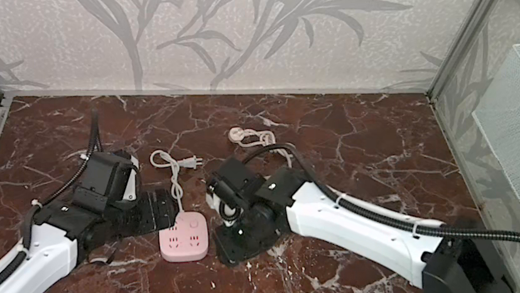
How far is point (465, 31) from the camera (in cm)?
111.1
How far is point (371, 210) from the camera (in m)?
0.541
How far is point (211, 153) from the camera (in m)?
1.118
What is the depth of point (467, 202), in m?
1.039
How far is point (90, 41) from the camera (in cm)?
116.3
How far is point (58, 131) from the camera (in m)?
1.168
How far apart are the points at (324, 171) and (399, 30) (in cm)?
40.5
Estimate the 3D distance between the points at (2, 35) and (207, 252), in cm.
72.2
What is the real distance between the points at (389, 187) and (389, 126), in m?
0.198
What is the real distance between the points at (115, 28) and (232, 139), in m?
0.393
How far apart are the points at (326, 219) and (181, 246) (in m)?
0.424
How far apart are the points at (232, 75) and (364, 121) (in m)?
0.363
